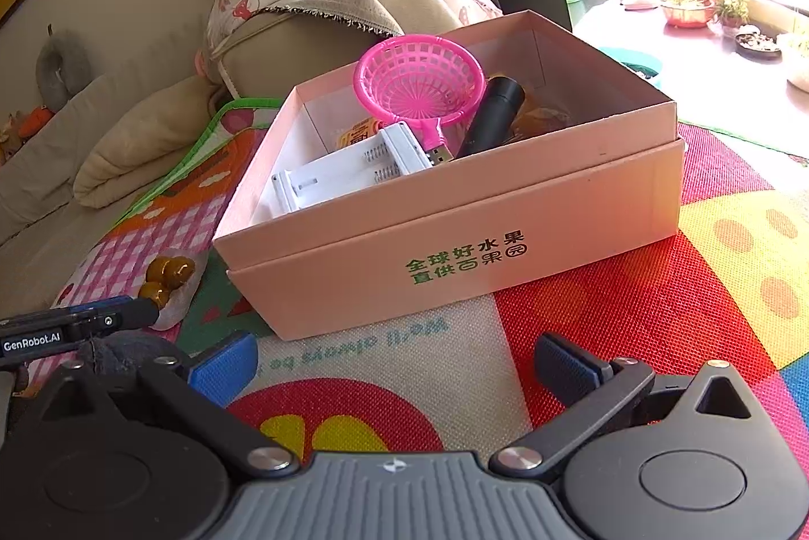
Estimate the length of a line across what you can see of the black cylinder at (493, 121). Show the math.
Physical size ≈ 1.9 cm
Edges: (476, 114), (510, 129)
Size in pixels = √((510 - 476)² + (129 - 114)²) = 37 px
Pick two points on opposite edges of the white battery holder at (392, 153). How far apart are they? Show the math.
Physical size ≈ 7.6 cm
Edges: (274, 190), (418, 143)
Size in pixels = √((418 - 274)² + (190 - 143)²) = 151 px
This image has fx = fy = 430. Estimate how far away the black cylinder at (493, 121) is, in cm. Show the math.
Depth = focal length × physical size / size in pixels = 430 × 1.9 / 37 = 22.1 cm
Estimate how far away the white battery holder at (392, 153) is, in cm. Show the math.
Depth = focal length × physical size / size in pixels = 430 × 7.6 / 151 = 21.6 cm
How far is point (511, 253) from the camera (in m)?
0.168
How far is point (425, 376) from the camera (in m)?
0.164
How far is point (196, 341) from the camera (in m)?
0.230
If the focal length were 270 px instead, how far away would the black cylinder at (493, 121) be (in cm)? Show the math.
Depth = focal length × physical size / size in pixels = 270 × 1.9 / 37 = 13.9 cm
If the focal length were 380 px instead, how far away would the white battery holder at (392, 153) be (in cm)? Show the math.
Depth = focal length × physical size / size in pixels = 380 × 7.6 / 151 = 19.1 cm
